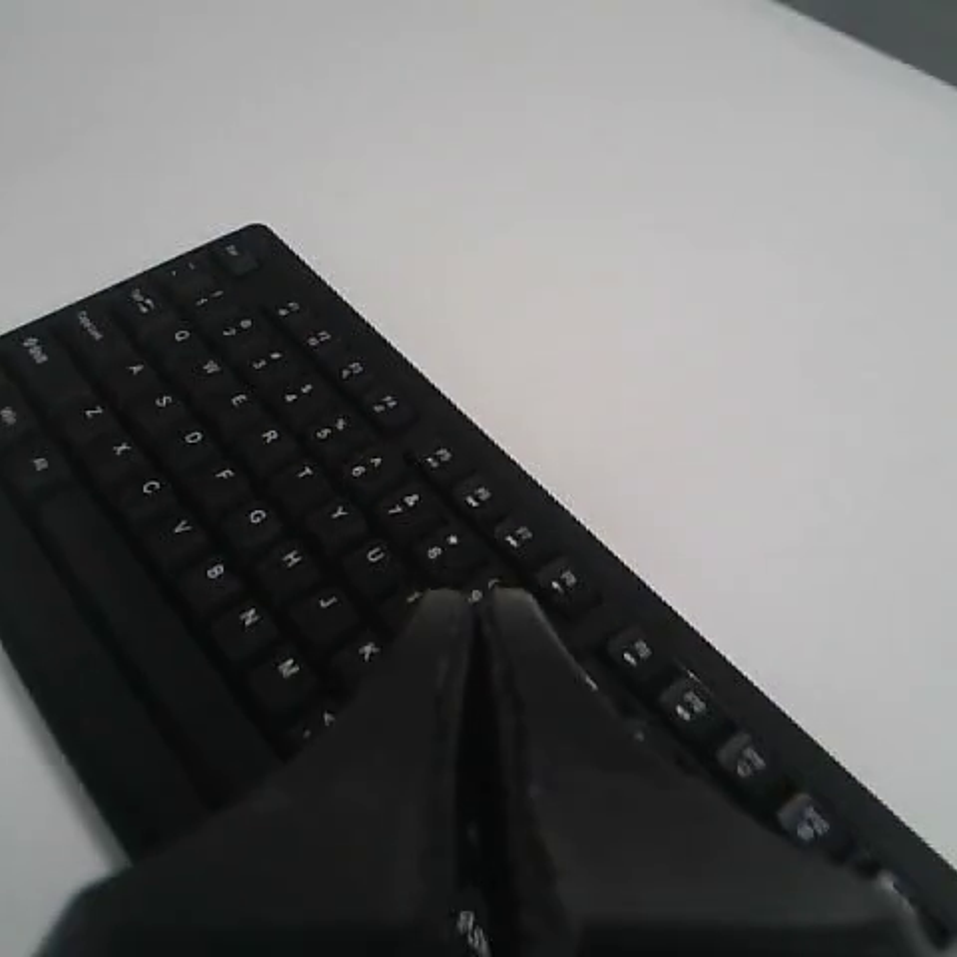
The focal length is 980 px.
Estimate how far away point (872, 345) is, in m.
0.37
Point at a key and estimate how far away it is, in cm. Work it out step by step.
Location: (323, 619)
Endpoints: (300, 635), (354, 610)
Size in the image = √((354 − 300)² + (635 − 610)²) = 60 px
True size ≈ 1.6 cm
Depth = focal length × true size / size in the image = 980 × 1.6 / 60 = 26.1 cm
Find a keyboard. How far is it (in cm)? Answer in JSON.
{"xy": [204, 493], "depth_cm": 29.0}
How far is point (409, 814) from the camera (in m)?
0.07
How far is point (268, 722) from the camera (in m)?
0.25
